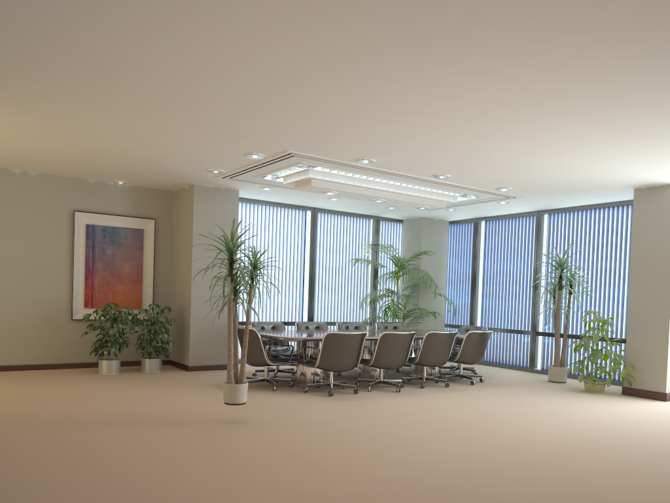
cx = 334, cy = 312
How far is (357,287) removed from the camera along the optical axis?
12298mm

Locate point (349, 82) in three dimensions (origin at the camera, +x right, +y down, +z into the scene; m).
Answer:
(0.11, -1.86, 4.67)

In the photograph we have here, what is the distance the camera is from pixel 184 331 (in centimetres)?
961

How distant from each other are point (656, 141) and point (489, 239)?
598cm

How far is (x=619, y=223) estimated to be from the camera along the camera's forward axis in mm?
9644

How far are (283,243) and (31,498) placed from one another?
8096 millimetres

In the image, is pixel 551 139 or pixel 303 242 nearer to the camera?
pixel 551 139

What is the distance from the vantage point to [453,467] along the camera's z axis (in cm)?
455

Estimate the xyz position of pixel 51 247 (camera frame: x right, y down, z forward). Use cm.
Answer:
(-443, -102, 901)

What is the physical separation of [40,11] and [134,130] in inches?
105

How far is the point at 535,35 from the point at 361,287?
870 centimetres

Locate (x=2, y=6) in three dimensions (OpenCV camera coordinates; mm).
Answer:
(-2075, -1907, 3598)

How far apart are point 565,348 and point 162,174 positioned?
278 inches

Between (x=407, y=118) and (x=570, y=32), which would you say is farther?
(x=407, y=118)

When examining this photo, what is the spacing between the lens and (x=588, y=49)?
390cm

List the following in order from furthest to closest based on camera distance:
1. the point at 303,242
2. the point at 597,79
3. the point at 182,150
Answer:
the point at 303,242
the point at 182,150
the point at 597,79

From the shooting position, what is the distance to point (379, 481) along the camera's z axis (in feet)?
13.6

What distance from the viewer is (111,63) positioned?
4451 millimetres

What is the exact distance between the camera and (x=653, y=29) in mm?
3585

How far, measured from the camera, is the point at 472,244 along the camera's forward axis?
1226 centimetres

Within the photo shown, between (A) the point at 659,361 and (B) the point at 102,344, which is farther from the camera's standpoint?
(B) the point at 102,344

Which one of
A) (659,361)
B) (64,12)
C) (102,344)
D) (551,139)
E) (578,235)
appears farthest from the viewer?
(578,235)

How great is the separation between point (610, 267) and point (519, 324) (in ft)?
6.74
